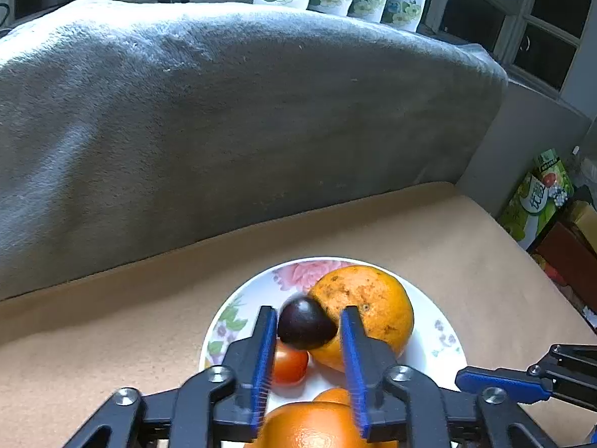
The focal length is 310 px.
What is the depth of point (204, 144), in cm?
18.4
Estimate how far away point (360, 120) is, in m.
0.250
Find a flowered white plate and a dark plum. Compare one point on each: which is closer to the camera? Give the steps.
Flowered white plate: pixel (436, 329), depth ≈ 21.5 cm
Dark plum: pixel (305, 324), depth ≈ 11.4 cm
Depths: 11.4 < 21.5
Closer: dark plum
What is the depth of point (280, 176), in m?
0.247
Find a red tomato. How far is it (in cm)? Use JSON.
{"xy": [290, 365], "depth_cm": 18.0}
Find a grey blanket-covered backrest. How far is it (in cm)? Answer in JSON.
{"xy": [164, 127], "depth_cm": 15.9}
